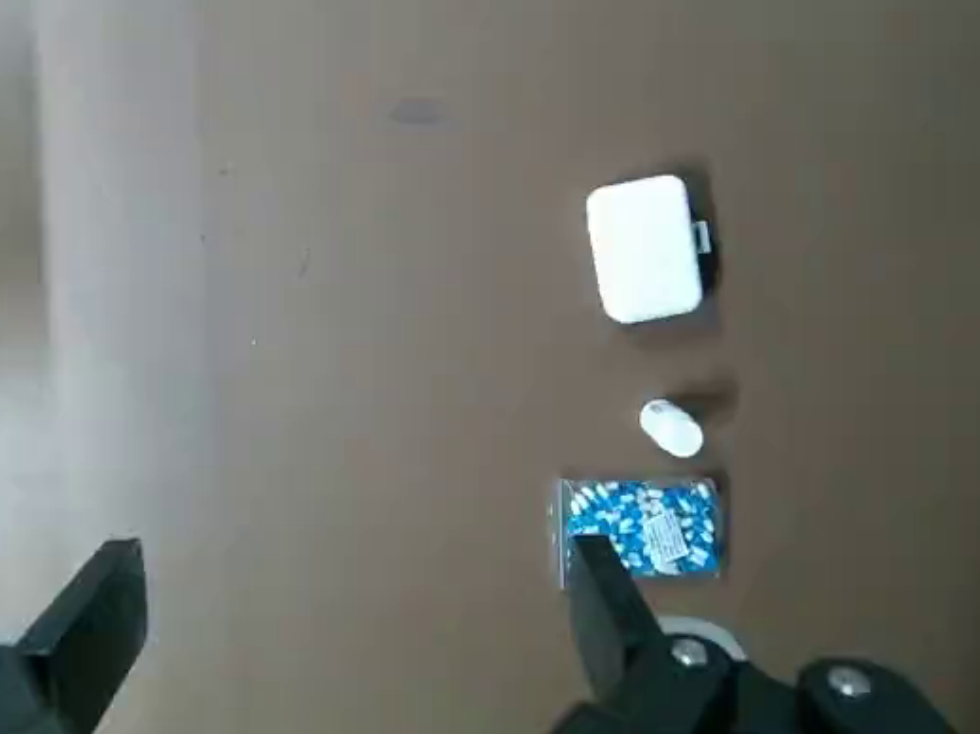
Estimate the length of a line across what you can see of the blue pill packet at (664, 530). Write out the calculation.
Physical size ≈ 13.4 cm
Edges: (563, 533), (722, 529)
Size in the image = √((722 − 563)² + (533 − 529)²) = 159 px
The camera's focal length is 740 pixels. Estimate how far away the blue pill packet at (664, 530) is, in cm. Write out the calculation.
Distance = focal length × physical size / size in the image = 740 × 13.4 / 159 = 62.4 cm
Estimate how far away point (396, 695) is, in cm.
64.0
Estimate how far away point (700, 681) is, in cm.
9.0
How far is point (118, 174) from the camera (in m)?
0.594
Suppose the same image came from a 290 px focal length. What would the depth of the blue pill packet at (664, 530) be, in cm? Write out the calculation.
Distance = focal length × physical size / size in the image = 290 × 13.4 / 159 = 24.4 cm
